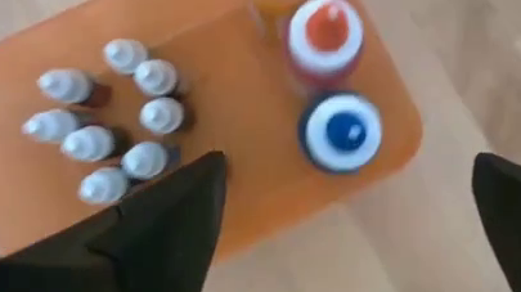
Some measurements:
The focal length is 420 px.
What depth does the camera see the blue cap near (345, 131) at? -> 14.7 cm
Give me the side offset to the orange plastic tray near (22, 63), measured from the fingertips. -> left: 18.2 cm
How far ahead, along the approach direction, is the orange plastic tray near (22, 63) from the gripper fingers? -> 13.8 cm
